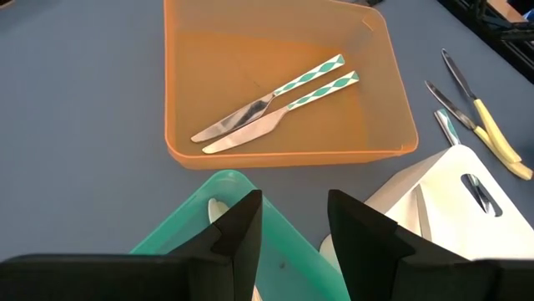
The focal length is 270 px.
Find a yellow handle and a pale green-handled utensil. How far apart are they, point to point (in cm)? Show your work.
Yellow handle: pixel (499, 141), depth ≈ 40.4 cm
Pale green-handled utensil: pixel (251, 112), depth ≈ 30.6 cm
Offset in the image plane ≈ 37.0 cm
Depth offset = 40.4 - 30.6 = 9.8 cm
Total distance = √(offset in the image plane² + depth offset²) = √(37.0² + 9.8²) = 38.3 cm
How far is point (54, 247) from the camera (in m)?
0.22
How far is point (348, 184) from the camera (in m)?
0.32
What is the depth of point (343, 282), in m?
0.22
